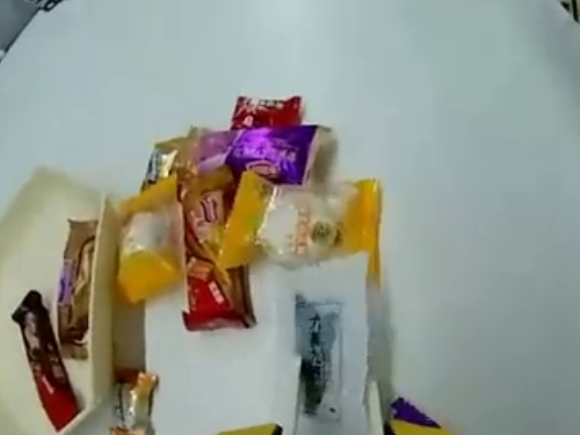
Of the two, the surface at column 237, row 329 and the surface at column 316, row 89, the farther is the surface at column 316, row 89.
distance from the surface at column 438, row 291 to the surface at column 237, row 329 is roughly 0.09 m
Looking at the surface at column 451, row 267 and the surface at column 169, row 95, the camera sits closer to the surface at column 451, row 267.
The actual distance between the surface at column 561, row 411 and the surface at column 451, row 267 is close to 0.09 m.
